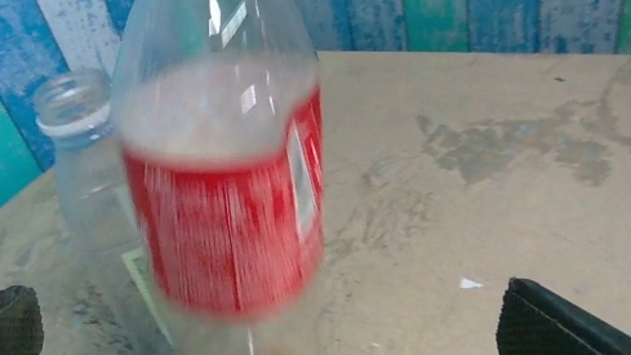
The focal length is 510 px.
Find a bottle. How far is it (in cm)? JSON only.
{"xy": [217, 111], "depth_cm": 14.6}
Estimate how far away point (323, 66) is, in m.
0.655
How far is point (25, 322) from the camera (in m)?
0.091
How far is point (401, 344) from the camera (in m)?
0.306
